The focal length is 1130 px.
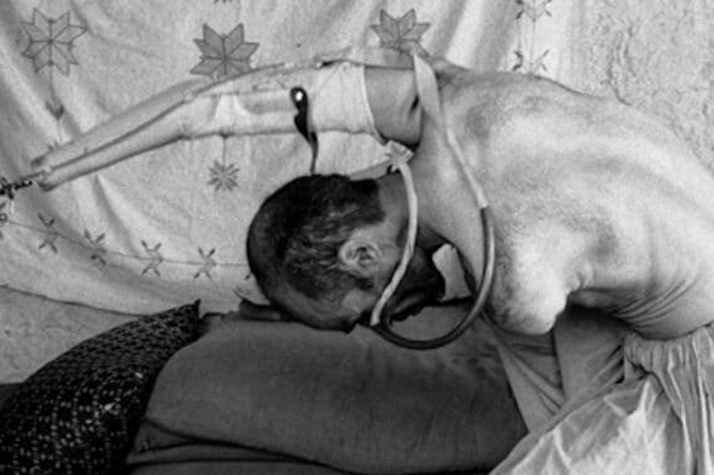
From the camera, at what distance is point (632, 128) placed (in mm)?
2082

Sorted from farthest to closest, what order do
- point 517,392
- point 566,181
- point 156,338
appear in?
point 156,338, point 517,392, point 566,181

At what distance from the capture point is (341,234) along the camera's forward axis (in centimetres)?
199

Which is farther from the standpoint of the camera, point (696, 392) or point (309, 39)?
point (309, 39)

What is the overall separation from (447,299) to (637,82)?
978 mm

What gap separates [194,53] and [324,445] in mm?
1393

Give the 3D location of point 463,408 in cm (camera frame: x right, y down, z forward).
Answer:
(25, 40, 263)

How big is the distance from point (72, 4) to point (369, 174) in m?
1.61

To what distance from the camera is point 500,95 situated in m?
2.01

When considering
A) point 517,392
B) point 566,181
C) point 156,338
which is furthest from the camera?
point 156,338

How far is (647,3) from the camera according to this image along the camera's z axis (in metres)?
3.43

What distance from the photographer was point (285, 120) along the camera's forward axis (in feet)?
6.51

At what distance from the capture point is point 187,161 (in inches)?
138

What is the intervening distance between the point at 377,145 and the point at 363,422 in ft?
3.53

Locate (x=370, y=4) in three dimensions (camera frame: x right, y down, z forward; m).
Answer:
(0.04, -0.68, 3.37)

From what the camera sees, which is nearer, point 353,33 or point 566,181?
point 566,181

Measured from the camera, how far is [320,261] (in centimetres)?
199

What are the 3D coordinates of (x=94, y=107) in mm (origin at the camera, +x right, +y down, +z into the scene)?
(-792, -392, 3496)

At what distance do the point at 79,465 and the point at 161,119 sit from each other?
110 cm

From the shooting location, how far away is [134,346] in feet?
9.87

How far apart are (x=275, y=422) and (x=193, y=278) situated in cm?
100

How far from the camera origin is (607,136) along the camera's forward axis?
2.03 meters
